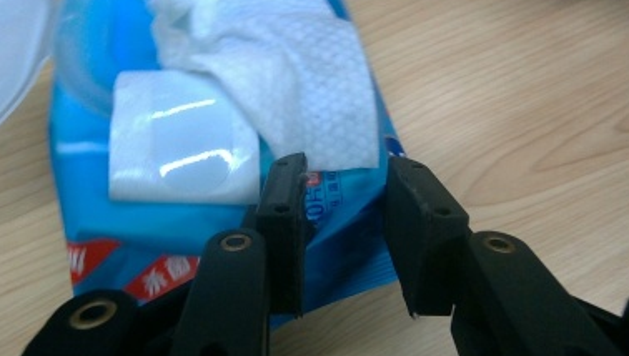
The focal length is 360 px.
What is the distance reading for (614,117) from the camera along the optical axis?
7.05 inches

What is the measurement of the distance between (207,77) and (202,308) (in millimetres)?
92

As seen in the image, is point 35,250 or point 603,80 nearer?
point 35,250

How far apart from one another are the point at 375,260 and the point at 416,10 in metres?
0.170

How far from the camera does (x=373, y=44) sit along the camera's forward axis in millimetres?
210

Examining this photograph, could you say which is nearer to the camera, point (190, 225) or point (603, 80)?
point (190, 225)

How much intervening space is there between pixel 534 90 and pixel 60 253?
249 millimetres

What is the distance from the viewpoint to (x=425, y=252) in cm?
7.7

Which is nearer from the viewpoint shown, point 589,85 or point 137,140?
point 137,140

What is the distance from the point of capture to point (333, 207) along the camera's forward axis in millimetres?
118

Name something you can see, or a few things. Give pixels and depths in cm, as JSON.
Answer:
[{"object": "white wipe", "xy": [293, 67], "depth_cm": 12.8}]

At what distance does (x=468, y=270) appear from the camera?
0.069 meters

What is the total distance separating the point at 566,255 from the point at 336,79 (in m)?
0.121

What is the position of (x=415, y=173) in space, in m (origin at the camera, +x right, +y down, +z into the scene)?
(0.027, -0.001, 0.097)

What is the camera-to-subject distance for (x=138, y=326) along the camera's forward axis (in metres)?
0.059

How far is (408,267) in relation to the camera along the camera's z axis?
86 millimetres

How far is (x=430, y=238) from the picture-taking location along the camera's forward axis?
0.077m

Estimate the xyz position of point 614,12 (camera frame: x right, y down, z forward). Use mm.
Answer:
(175, -97, 210)
